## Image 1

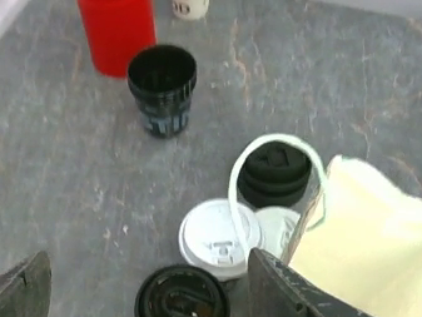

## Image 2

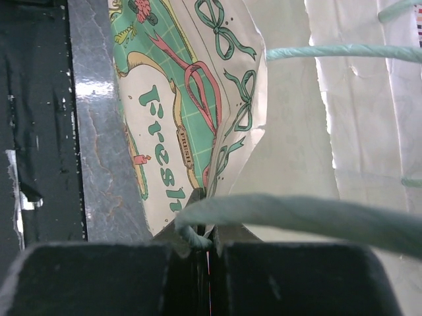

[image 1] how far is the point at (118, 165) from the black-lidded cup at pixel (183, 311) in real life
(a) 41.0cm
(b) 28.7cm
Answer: (b) 28.7cm
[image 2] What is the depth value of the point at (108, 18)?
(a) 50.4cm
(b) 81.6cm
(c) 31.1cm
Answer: (c) 31.1cm
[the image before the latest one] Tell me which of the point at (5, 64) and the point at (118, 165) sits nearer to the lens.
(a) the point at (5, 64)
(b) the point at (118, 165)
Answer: (b) the point at (118, 165)
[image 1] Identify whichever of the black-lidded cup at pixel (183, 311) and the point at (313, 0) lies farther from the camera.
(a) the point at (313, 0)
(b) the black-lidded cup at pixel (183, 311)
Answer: (a) the point at (313, 0)
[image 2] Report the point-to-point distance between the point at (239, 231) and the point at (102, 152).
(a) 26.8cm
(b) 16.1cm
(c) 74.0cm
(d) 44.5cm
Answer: (a) 26.8cm
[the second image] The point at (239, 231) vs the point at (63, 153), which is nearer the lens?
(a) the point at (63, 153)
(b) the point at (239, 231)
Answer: (b) the point at (239, 231)
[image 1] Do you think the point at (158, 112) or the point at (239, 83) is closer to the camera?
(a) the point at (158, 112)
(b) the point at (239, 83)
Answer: (a) the point at (158, 112)
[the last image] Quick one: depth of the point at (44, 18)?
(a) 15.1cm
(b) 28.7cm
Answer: (b) 28.7cm
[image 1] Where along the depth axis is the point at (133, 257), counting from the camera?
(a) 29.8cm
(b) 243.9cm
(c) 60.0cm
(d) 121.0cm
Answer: (c) 60.0cm
